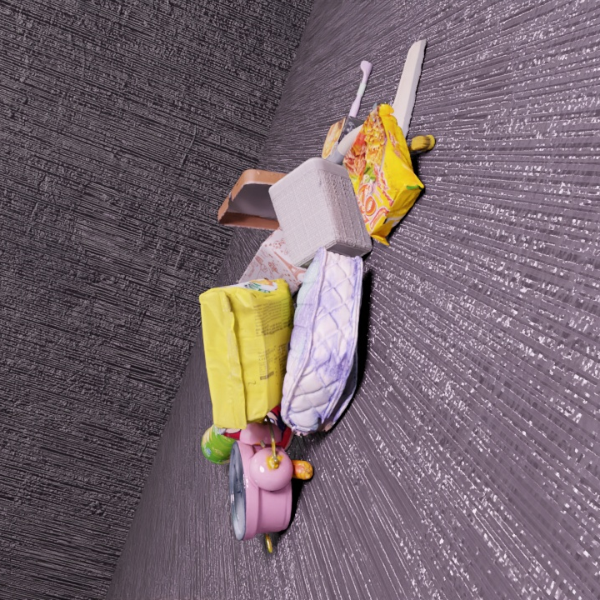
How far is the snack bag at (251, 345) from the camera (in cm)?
92.4
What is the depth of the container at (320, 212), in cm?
96.4
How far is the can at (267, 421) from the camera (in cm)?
104.2
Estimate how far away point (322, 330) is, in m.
0.845
